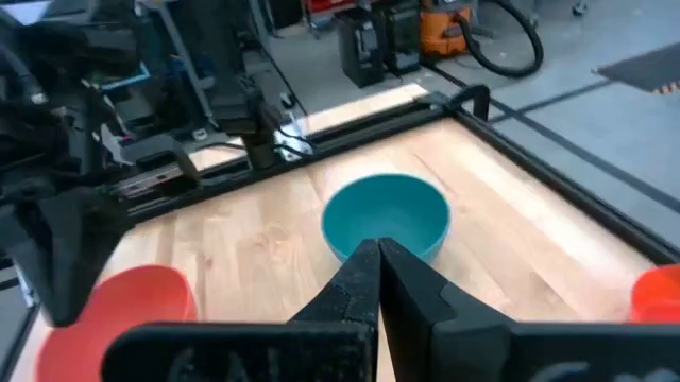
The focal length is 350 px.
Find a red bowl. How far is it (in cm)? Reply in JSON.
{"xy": [145, 296], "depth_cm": 40.2}
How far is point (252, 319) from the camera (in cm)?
39.9
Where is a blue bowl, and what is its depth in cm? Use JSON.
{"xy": [388, 206], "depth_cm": 45.5}
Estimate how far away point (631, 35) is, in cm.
274.3
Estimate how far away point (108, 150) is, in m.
0.255
